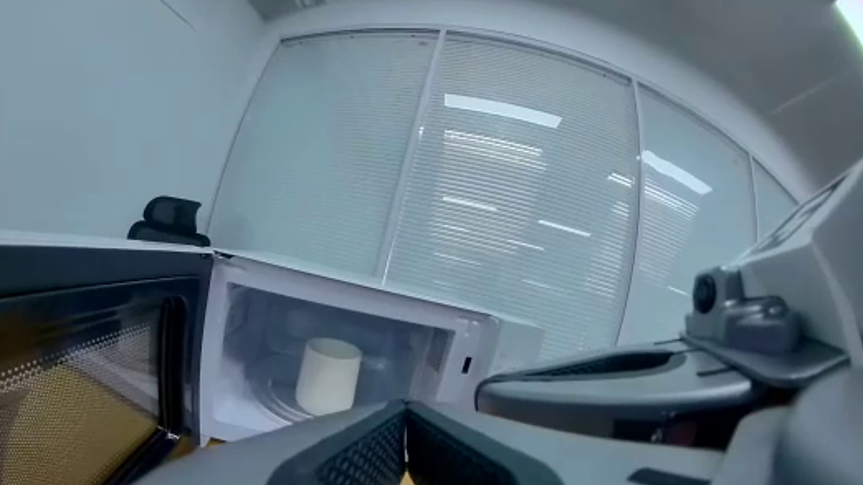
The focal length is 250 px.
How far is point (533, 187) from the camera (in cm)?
101.0
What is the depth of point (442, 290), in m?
1.066
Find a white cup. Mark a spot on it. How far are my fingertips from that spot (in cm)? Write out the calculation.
Where the fingertips would meet: pixel (421, 389), depth ≈ 11.0 cm
White cup: pixel (329, 368), depth ≈ 31.9 cm
Forward = object depth - fingertip depth = 31.9 - 11.0 = 20.9 cm
Right of the fingertips ≈ -10.9 cm
Down from the fingertips ≈ 7.3 cm
Total distance = sqrt(forward^2 + right^2 + down^2) = sqrt(20.9^2 + (-10.9)^2 + 7.3^2) = 24.7 cm
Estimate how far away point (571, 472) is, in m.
0.045
